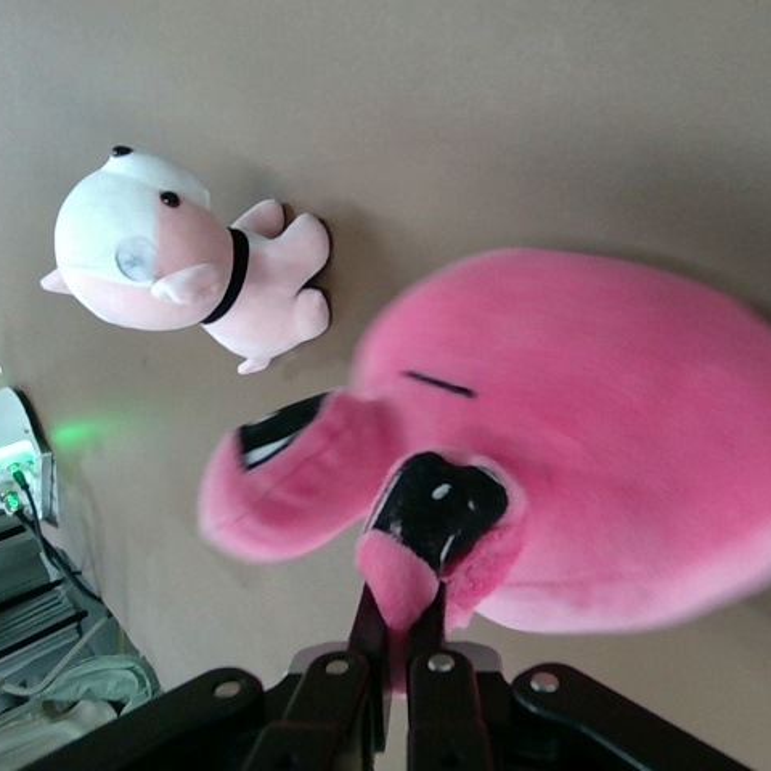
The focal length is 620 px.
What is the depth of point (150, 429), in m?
0.746
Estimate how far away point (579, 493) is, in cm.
23.8
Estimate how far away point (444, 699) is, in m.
0.105
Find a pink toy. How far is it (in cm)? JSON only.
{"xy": [146, 257], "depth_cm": 36.2}
